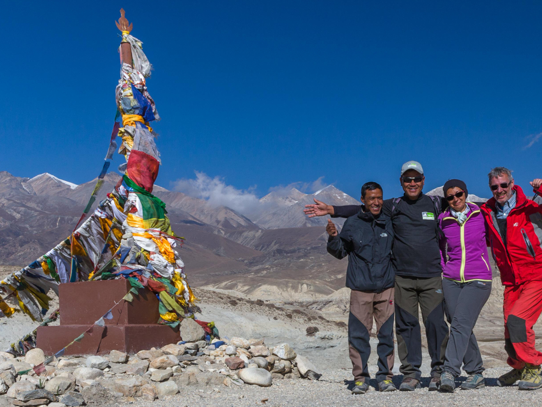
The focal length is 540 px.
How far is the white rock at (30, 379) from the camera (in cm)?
458.6
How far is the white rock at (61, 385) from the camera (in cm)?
427.7
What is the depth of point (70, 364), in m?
5.38
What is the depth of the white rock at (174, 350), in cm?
604.3
